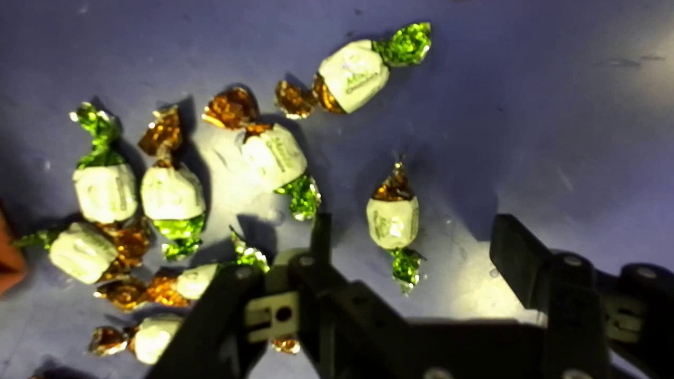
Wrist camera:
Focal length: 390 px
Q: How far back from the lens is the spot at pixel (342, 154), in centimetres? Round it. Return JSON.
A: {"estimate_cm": 16}
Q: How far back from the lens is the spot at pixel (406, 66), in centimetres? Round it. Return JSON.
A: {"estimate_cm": 15}
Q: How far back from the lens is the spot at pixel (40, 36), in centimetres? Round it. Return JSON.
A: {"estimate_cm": 14}
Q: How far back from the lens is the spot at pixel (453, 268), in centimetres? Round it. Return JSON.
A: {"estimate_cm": 18}
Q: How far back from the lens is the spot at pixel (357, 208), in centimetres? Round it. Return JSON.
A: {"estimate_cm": 17}
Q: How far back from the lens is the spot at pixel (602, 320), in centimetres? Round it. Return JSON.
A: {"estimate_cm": 9}
